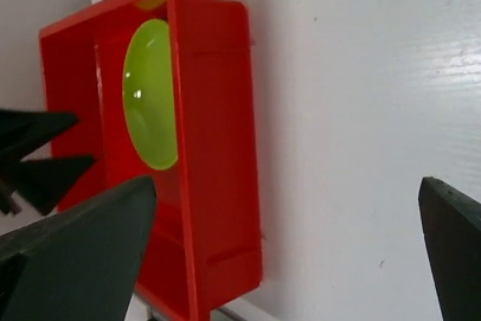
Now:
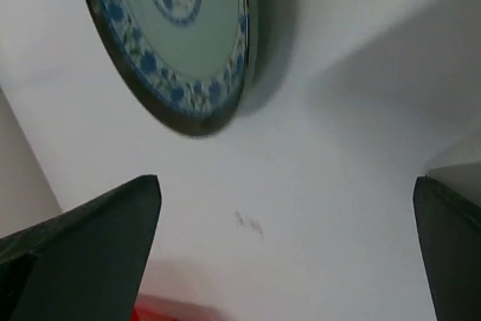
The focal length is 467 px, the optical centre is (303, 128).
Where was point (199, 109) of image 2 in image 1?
out of view
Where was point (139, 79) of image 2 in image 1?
out of view
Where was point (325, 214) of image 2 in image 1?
out of view
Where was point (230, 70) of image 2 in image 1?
out of view
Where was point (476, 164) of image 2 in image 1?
out of view
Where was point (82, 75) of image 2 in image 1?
out of view
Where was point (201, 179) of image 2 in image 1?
out of view
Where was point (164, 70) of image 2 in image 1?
out of view
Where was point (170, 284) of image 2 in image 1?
out of view
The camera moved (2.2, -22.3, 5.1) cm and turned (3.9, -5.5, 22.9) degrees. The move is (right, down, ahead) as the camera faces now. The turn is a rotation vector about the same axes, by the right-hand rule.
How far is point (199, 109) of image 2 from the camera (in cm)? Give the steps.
In image 1: out of view, so can't triangulate
Depth by eye ~ 22.3 cm
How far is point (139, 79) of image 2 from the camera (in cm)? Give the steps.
In image 1: out of view, so can't triangulate
Depth by eye ~ 25.3 cm
